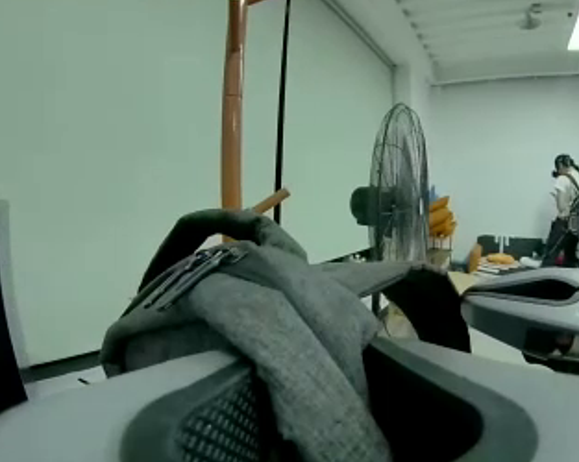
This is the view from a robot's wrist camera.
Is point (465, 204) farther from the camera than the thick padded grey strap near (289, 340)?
Yes

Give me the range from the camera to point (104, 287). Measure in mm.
It's roughly 914 millimeters from the lens.

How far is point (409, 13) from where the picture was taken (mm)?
2121 millimeters, roughly.

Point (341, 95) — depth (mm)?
Its depth is about 1962 millimeters.

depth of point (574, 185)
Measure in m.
Depth: 1.796 meters.

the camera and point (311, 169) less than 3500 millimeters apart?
Yes

